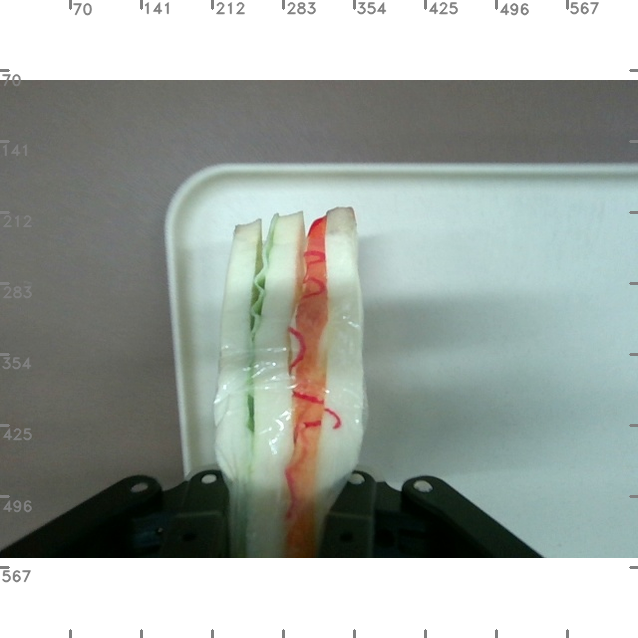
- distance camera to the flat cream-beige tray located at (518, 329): 22.2 cm
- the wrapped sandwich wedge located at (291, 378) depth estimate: 11.3 cm
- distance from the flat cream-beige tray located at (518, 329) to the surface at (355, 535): 17.7 cm
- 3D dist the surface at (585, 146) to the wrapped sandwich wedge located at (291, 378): 21.0 cm
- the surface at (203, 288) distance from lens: 21.1 cm
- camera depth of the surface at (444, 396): 22.6 cm
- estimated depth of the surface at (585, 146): 20.7 cm
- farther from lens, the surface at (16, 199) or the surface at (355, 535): the surface at (16, 199)
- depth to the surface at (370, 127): 20.3 cm
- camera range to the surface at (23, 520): 23.4 cm
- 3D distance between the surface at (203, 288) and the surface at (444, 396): 15.0 cm
